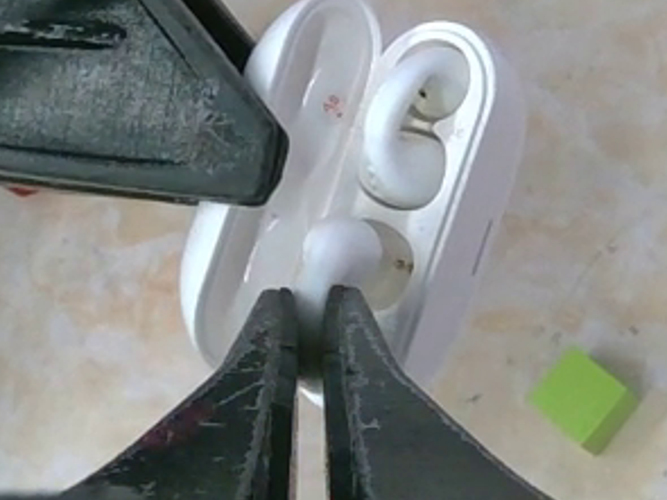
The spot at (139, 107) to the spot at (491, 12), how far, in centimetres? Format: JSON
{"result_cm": 30.1}
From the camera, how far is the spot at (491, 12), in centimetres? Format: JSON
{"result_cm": 42.5}
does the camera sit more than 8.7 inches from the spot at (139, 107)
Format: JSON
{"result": false}
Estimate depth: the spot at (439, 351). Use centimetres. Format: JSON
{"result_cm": 16.3}
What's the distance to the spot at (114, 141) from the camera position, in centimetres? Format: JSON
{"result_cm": 15.5}
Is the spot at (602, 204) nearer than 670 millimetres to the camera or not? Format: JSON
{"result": true}
